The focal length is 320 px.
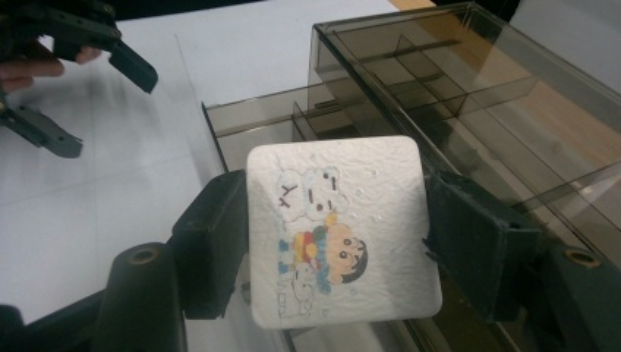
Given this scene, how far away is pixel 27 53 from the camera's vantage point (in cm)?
25.1

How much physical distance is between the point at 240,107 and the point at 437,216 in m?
0.16

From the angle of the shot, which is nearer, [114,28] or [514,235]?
[514,235]

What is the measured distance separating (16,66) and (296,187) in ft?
0.91

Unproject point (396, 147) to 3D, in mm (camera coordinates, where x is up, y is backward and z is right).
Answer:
(8, -94, 25)

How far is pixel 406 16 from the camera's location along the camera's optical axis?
20.9 cm

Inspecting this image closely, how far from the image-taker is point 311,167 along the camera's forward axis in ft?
0.30

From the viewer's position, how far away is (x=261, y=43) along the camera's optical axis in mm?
371

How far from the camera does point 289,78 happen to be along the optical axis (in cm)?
33.5

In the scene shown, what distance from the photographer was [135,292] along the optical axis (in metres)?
0.06

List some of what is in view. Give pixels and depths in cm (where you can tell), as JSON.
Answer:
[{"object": "tissue pack", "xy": [340, 228], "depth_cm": 8.9}, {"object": "organizer", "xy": [469, 88]}]

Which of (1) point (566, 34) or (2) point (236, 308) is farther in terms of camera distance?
(1) point (566, 34)

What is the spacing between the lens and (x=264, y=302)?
0.280ft

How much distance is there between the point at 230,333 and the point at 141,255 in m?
0.14

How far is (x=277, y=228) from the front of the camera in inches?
3.50

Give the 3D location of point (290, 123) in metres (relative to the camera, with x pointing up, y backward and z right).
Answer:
(0.039, -0.240, -0.014)

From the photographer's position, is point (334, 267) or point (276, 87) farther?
point (276, 87)

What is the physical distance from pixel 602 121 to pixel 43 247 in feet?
1.14
